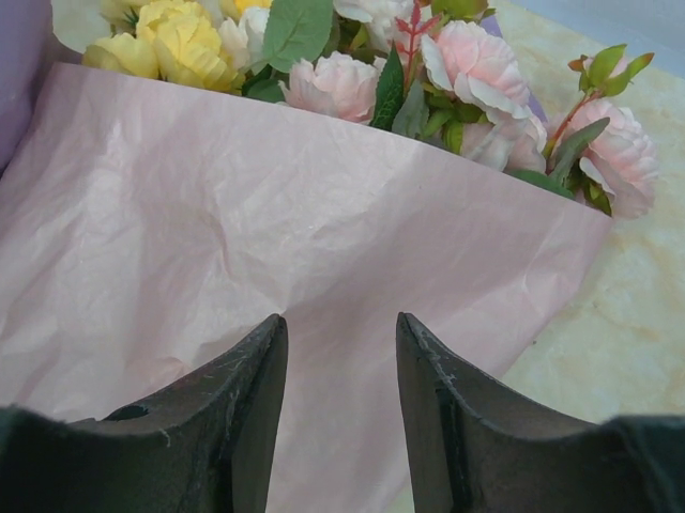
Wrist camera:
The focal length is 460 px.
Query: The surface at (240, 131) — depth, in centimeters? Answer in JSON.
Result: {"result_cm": 19.0}
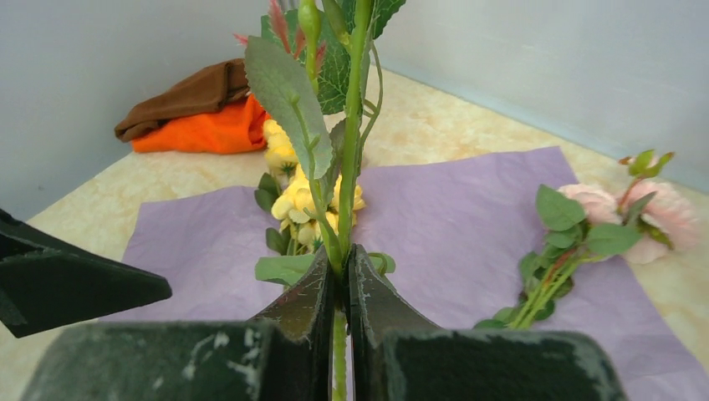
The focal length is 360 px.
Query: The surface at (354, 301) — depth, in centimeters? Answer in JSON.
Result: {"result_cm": 9.0}
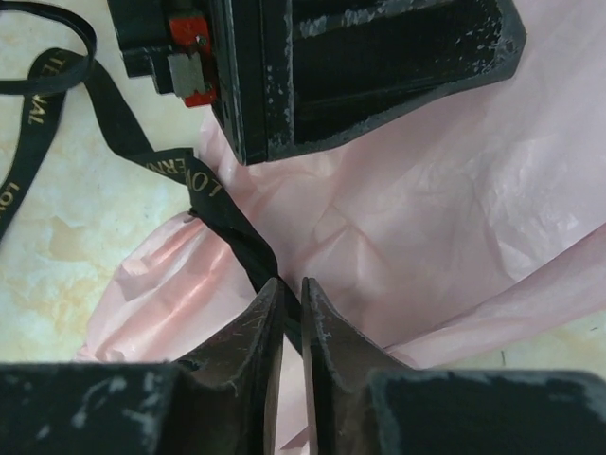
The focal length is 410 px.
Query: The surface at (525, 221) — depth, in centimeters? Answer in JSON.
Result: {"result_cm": 17.1}
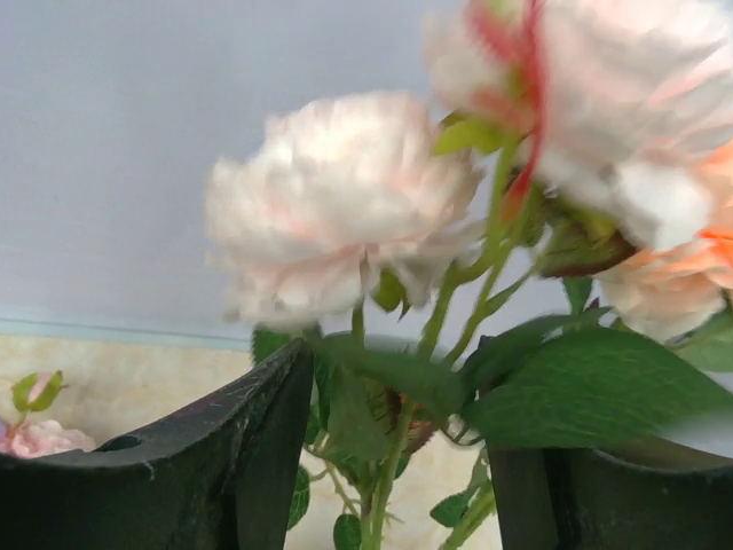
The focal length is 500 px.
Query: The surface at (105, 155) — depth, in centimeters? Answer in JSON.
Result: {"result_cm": 32.6}
